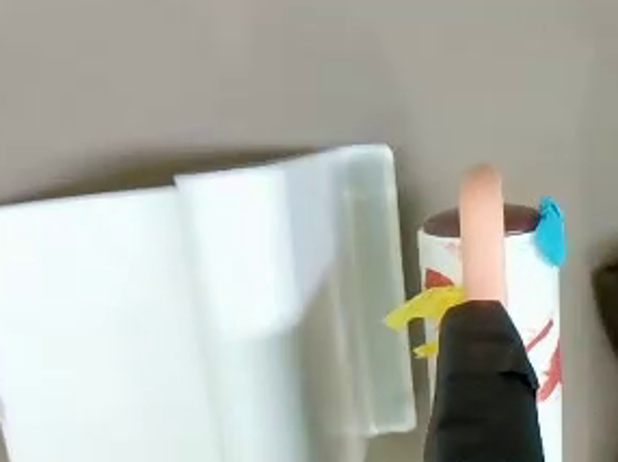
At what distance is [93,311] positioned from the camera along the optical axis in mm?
211

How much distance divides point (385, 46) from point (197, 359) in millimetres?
146

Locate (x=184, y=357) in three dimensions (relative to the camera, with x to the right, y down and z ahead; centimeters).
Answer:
(-3.3, 3.2, 20.1)

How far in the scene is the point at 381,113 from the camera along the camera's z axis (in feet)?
0.948

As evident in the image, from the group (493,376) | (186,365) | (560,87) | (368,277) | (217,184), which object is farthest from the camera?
(560,87)

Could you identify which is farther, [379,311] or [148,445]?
[379,311]

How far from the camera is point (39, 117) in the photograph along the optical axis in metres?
0.237

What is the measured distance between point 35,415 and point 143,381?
1.82 inches

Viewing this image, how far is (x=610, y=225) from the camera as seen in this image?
344 mm

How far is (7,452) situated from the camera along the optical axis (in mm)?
237

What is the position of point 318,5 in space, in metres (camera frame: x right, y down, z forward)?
(0.002, -0.081, 0.275)

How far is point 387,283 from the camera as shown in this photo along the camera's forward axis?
0.919 feet

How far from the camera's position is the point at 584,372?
34.5 cm

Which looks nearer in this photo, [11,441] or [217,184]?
[217,184]

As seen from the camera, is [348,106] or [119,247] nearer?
[119,247]

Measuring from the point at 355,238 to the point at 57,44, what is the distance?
11.7cm

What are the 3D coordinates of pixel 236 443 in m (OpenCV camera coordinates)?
(-0.018, 0.050, 0.182)

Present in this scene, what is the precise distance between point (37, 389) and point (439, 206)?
0.539 feet

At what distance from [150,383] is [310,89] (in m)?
0.122

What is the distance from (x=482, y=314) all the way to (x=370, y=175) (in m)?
0.099

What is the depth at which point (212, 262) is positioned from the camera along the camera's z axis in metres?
0.176

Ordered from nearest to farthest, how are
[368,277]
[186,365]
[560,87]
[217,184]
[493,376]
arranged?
[493,376] → [217,184] → [186,365] → [368,277] → [560,87]

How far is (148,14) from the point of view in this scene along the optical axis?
0.817 ft
